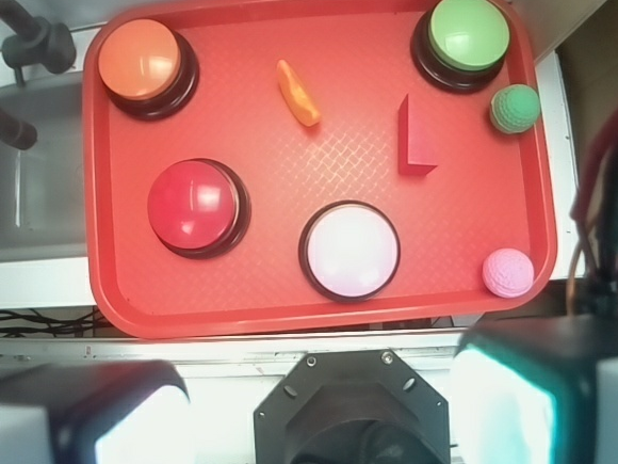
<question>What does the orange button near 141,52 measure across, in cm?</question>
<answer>6.9 centimeters</answer>
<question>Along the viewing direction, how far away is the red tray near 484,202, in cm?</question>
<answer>30.7 centimeters</answer>
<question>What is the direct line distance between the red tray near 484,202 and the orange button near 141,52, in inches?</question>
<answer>12.6 inches</answer>
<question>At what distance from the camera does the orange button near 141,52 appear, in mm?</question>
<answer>278 millimeters</answer>
